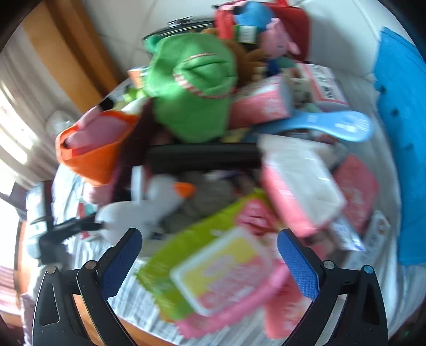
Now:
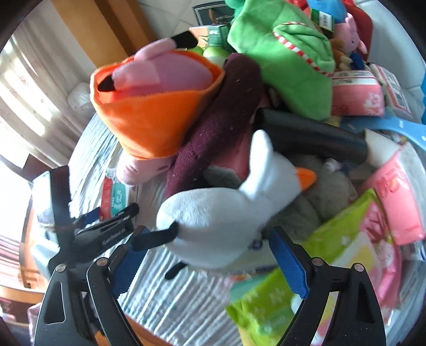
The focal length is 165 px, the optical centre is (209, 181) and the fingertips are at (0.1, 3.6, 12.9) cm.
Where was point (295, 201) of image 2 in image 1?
[182, 205]
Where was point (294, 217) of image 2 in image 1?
[178, 217]
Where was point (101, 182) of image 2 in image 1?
[77, 206]
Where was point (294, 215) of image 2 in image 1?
[178, 216]
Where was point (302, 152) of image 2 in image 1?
[188, 170]
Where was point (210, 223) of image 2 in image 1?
[117, 220]
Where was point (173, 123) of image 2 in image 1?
[104, 164]
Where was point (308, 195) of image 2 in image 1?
[191, 200]
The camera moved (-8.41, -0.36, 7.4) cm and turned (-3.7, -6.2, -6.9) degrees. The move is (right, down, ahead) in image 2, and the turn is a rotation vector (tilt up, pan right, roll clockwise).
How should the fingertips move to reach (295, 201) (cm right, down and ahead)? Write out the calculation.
Match in image 1: (182, 205)
Lens distortion: too large to triangulate
Estimated depth: about 11.8 cm
Right of the camera: about 6.9 cm
Down from the camera: about 1.6 cm
Offset = (right, down, depth) - fingertips = (6.9, 1.6, 11.8) - (0.1, 3.6, 12.9) = (6.8, -2.0, -1.1) cm
Is that point where the fingertips would close? no
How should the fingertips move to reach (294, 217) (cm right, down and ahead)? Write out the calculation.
Match in image 1: (178, 217)
Lens distortion: too large to triangulate
Estimated depth: about 11.6 cm
Right of the camera: about 6.8 cm
Down from the camera: about 2.9 cm
Offset = (right, down, depth) - fingertips = (6.8, 2.9, 11.6) - (0.1, 3.6, 12.9) = (6.7, -0.7, -1.3) cm
Is that point where the fingertips would close? no
